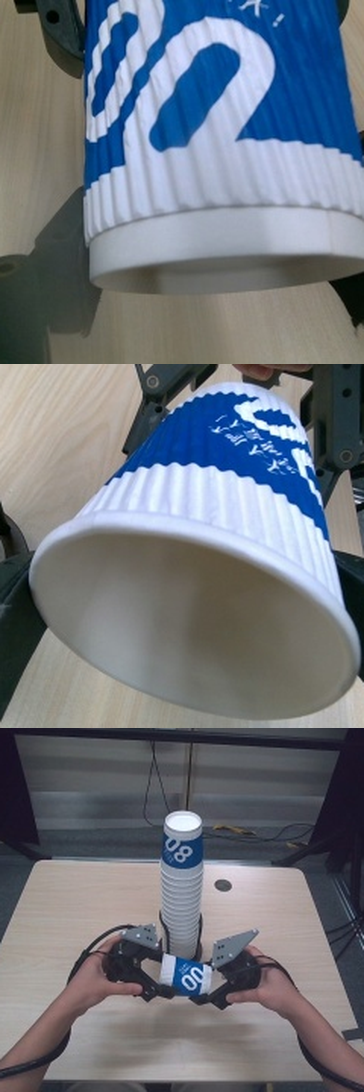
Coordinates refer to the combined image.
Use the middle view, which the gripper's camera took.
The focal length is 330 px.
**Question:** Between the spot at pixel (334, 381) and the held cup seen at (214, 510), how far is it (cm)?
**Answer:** 10.5

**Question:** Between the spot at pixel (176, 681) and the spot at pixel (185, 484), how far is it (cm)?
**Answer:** 6.6

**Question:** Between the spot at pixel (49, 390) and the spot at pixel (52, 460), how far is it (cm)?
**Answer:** 9.8

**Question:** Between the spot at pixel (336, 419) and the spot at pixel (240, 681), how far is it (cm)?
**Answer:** 9.9

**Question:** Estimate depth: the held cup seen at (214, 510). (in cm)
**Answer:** 5.6

